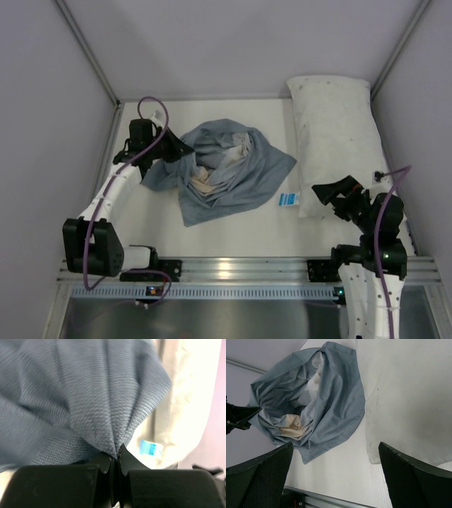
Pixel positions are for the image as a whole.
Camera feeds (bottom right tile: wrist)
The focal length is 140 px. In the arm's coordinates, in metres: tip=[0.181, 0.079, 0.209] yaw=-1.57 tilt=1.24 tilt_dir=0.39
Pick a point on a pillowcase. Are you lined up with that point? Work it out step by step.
Pillowcase: pixel (332, 392)
Spot straight below the gripper: (408, 447)
Gap right in the picture ≈ -0.182 m
Gap up in the picture ≈ 0.163 m
Picture right, in the arm's axes = (cos(yaw), sin(yaw)) = (cos(-1.57), sin(-1.57)) = (0.001, -1.000)
Picture up, in the arm's axes = (-sin(yaw), cos(yaw)) = (1.000, 0.001)
Move = gap right × picture right + gap up × picture up = -0.182 × (0.001, -1.000) + 0.163 × (1.000, 0.001) = (0.163, 0.182) m
Goal = tip + move = (0.181, 0.079) + (0.163, 0.182) = (0.344, 0.261) m
Length of the move = √(0.163² + 0.182²) = 0.244 m
Lined up (within 0.02 m)? 0.244 ≥ 0.02, so no
